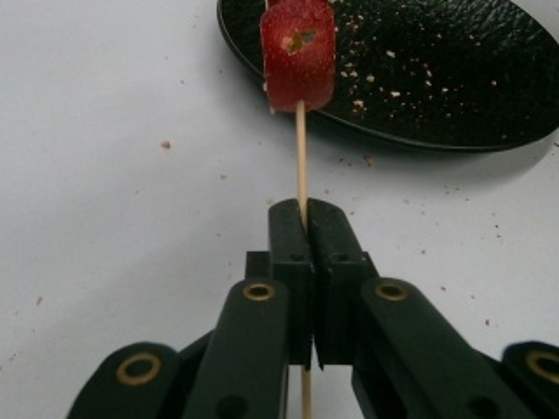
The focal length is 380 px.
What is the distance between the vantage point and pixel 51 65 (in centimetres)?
19.6

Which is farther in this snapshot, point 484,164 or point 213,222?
point 484,164

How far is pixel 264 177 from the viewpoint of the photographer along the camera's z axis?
0.564ft

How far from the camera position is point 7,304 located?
12.3 centimetres

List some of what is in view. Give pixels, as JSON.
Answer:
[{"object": "thin wooden skewer", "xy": [299, 157]}]

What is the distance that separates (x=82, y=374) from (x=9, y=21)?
21.1 centimetres

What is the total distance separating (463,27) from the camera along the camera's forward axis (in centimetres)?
25.9

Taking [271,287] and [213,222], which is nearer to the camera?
[271,287]

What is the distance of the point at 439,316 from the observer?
0.212ft

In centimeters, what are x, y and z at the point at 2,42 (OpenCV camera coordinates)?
(-15.3, -9.2, 20.1)

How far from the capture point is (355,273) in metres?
0.076

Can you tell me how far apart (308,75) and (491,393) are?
0.070 m

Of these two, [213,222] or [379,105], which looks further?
[379,105]

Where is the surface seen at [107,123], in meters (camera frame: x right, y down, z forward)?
(-0.082, -0.041, 0.177)

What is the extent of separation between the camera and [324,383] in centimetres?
11.6

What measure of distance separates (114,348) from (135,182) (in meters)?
0.069

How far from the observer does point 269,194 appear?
6.56 inches
